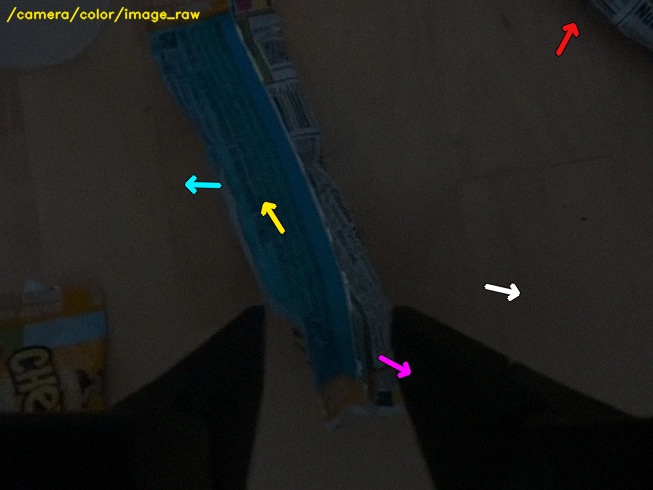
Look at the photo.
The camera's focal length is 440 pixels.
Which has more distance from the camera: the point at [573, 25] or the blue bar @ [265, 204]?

the point at [573, 25]

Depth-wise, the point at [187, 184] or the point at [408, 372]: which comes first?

the point at [408, 372]

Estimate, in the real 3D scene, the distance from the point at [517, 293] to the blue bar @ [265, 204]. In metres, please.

approximately 0.081 m

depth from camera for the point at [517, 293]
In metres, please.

approximately 0.140 m

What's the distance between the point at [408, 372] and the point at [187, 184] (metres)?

approximately 0.094 m

